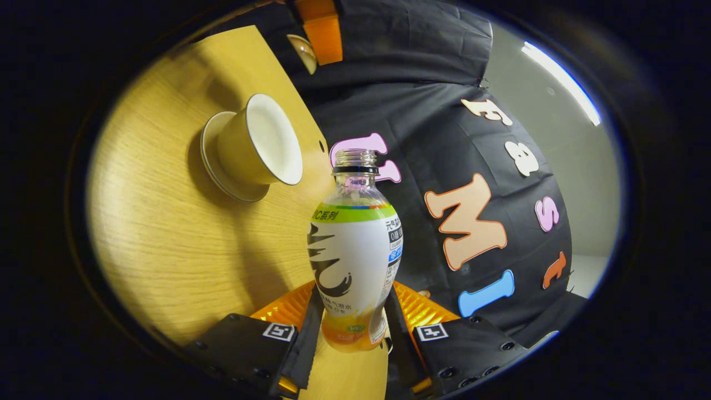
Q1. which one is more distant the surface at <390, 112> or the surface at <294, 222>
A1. The more distant is the surface at <390, 112>.

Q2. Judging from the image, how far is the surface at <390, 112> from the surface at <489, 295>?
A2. Best guess: 1057 mm.

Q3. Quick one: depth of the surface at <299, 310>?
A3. About 84 mm.

